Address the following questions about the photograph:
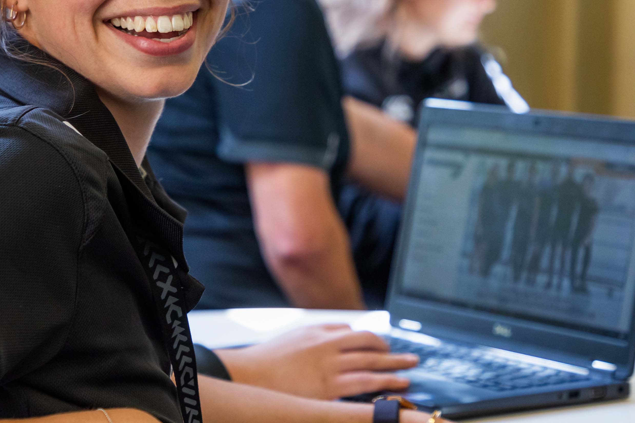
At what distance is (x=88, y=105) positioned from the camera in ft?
3.19

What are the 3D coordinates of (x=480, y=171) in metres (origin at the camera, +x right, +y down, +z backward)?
(0.19, -0.05, -1.56)

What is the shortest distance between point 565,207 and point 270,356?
1.25ft

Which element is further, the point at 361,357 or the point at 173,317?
the point at 361,357

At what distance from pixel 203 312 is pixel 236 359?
380 mm

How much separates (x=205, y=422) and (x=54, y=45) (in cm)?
38

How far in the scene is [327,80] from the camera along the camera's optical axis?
6.47 ft

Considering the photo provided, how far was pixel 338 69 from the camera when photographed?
2005 millimetres

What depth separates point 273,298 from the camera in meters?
2.02

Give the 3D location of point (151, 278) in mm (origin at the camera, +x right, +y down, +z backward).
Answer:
(-124, 50, -965)

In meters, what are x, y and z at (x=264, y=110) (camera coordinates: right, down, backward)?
(-0.08, -0.15, -1.91)

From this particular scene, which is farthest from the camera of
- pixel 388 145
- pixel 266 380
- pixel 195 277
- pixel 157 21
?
pixel 388 145

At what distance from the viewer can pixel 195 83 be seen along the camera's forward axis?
1959 mm

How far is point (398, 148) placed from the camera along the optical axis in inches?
96.1

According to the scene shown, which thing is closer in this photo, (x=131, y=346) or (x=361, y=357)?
(x=131, y=346)

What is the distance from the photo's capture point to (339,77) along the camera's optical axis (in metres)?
2.02

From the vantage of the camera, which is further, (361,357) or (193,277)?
(361,357)

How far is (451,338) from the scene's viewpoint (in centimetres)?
156

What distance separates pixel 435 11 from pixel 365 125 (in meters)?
0.66

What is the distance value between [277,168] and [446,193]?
40cm

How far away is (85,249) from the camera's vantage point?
2.91 ft

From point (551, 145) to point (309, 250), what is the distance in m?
0.54

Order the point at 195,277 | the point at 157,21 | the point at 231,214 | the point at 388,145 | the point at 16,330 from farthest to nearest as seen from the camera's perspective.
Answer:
the point at 388,145, the point at 231,214, the point at 195,277, the point at 157,21, the point at 16,330
